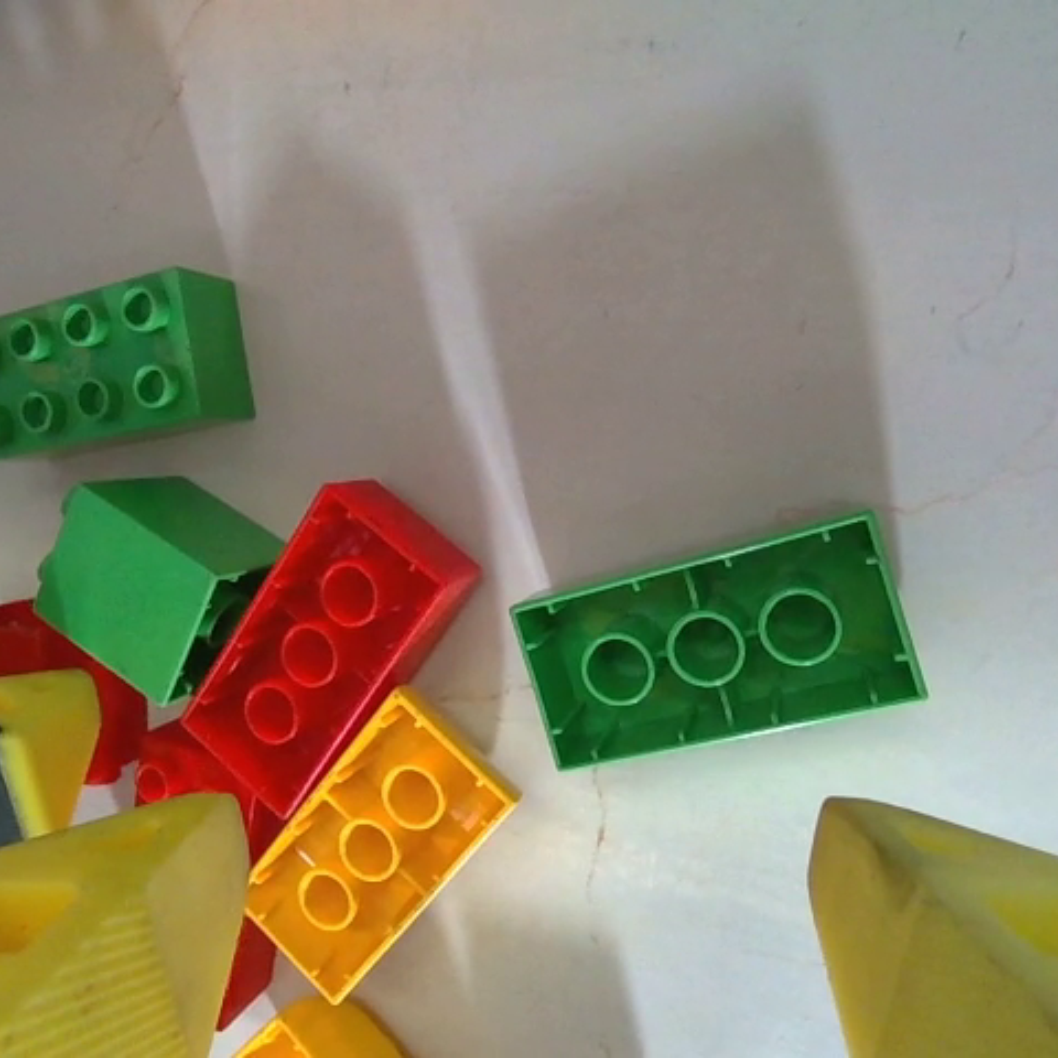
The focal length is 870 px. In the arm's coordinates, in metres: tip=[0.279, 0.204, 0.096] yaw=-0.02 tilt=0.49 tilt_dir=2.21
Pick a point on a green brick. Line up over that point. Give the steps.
Green brick: at (774, 633)
Going straight down, the gripper lands at: (639, 691)
Gap right in the picture ≈ 0.023 m
Gap up in the picture ≈ 0.011 m
Picture right, in the arm's axes = (cos(yaw), sin(yaw)) = (cos(-0.02), sin(-0.02)) = (1.000, -0.020)
Picture up, in the arm's axes = (-sin(yaw), cos(yaw)) = (0.020, 1.000)
Move = gap right × picture right + gap up × picture up = 0.023 × (1.000, -0.020) + 0.011 × (0.020, 1.000) = (0.023, 0.011) m
Target = tip + move = (0.279, 0.204) + (0.023, 0.011) = (0.302, 0.215) m
Distance to move = √(0.023² + 0.011²) = 0.025 m
Already lined up (within 0.02 m)? 0.025 ≥ 0.02, so no
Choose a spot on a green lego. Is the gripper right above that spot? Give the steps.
Green lego: at (153, 571)
Going straight down, the gripper lands at: (639, 691)
Gap right in the picture ≈ -0.095 m
Gap up in the picture ≈ 0.018 m
Picture right, in the arm's axes = (cos(yaw), sin(yaw)) = (cos(-0.02), sin(-0.02)) = (1.000, -0.020)
Picture up, in the arm's axes = (-sin(yaw), cos(yaw)) = (0.020, 1.000)
Move = gap right × picture right + gap up × picture up = -0.095 × (1.000, -0.020) + 0.018 × (0.020, 1.000) = (-0.095, 0.020) m
Target = tip + move = (0.279, 0.204) + (-0.095, 0.020) = (0.184, 0.224) m
Distance to move = √((-0.095)² + 0.020²) = 0.097 m
Lined up (within 0.02 m)? 0.097 ≥ 0.02, so no
